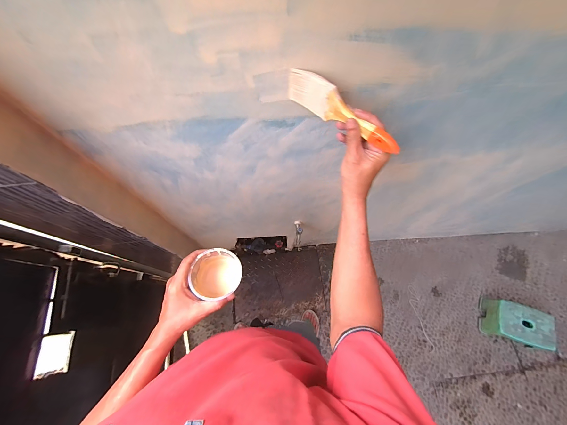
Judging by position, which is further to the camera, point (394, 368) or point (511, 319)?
point (511, 319)

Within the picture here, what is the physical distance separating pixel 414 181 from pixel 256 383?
75.9 centimetres

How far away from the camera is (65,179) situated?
50.6 cm

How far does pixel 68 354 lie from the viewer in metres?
0.735

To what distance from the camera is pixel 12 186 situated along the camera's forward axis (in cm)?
43.4

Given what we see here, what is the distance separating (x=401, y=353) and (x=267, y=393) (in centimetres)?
137.2

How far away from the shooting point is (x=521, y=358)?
4.154 ft

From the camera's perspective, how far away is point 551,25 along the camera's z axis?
347 mm

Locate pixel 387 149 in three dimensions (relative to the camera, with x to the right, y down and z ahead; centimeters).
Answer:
(15.1, -9.2, 34.6)

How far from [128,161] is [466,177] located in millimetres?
1023

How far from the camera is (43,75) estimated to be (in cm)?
35.7

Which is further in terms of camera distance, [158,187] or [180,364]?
[158,187]

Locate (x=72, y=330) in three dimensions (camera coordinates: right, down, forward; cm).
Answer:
(-67.6, 37.9, 76.5)

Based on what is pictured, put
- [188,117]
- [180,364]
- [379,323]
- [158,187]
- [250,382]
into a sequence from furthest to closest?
[158,187] > [188,117] > [379,323] > [180,364] > [250,382]

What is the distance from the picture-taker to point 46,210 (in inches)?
21.69

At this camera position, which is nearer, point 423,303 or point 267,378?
point 267,378

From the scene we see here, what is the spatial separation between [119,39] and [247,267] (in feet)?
4.203

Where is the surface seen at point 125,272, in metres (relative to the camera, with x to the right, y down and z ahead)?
(-0.676, 0.256, 1.020)

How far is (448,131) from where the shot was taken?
55.8 cm

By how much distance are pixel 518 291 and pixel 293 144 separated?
67.02 inches

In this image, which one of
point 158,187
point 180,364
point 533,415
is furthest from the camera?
point 533,415

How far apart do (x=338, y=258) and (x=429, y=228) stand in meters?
1.138

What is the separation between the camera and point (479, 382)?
1.235 metres
